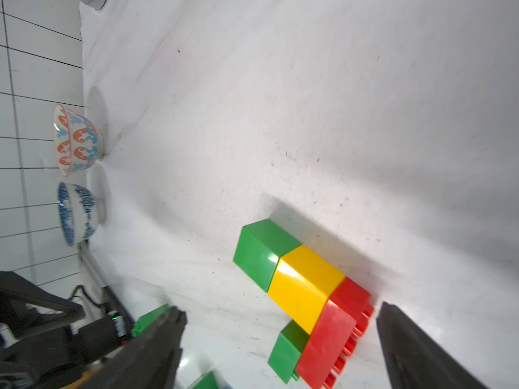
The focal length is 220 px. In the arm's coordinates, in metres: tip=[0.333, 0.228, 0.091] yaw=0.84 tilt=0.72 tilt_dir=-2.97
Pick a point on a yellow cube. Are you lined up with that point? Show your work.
Yellow cube: pixel (305, 280)
Spot straight below the gripper: (328, 277)
Gap right in the image ≈ -0.011 m
Gap up in the image ≈ -0.002 m
Image right, in the arm's axes = (cos(yaw), sin(yaw)) = (cos(0.84), sin(0.84)) = (0.667, 0.745)
Image up, in the arm's axes = (-sin(yaw), cos(yaw)) = (-0.745, 0.667)
Move = gap right * image right + gap up * image up = -0.011 * (0.667, 0.745) + (-0.002) * (-0.745, 0.667) = (-0.006, -0.010) m
Target = tip + move = (0.333, 0.228) + (-0.006, -0.010) = (0.327, 0.218) m
Length of the move = sqrt((-0.006)^2 + (-0.010)^2) = 0.012 m
Lined up (within 0.02 m)? 0.012 < 0.02, so yes
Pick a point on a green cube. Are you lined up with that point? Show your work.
Green cube: pixel (264, 243)
Spot straight below the gripper: (328, 277)
Gap right in the image ≈ -0.043 m
Gap up in the image ≈ 0.015 m
Image right, in the arm's axes = (cos(yaw), sin(yaw)) = (cos(0.84), sin(0.84)) = (0.667, 0.745)
Image up, in the arm's axes = (-sin(yaw), cos(yaw)) = (-0.745, 0.667)
Move = gap right * image right + gap up * image up = -0.043 * (0.667, 0.745) + 0.015 * (-0.745, 0.667) = (-0.040, -0.022) m
Target = tip + move = (0.333, 0.228) + (-0.040, -0.022) = (0.293, 0.206) m
Length of the move = sqrt((-0.040)^2 + (-0.022)^2) = 0.046 m
Lined up (within 0.02 m)? 0.046 >= 0.02, so no
